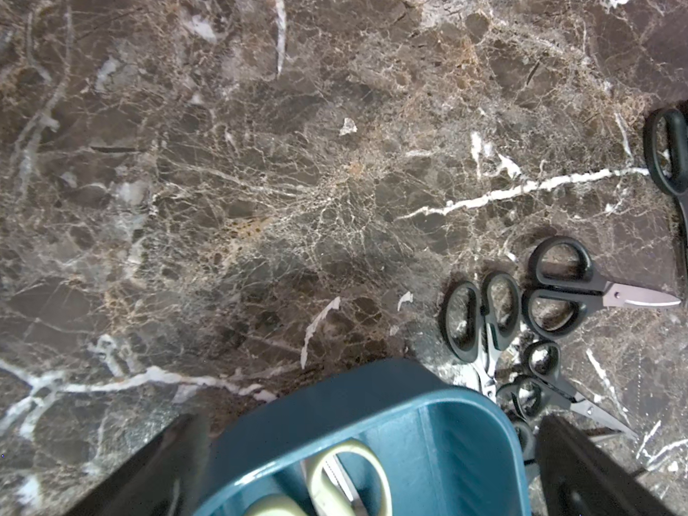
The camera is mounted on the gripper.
Question: How far ahead of the fingertips, along the gripper's axis, is the black-handled scissors at (681, 185)?
Answer: about 20.2 cm

Question: I need to center on the black-handled scissors at (681, 185). Shift left or right?
Answer: right

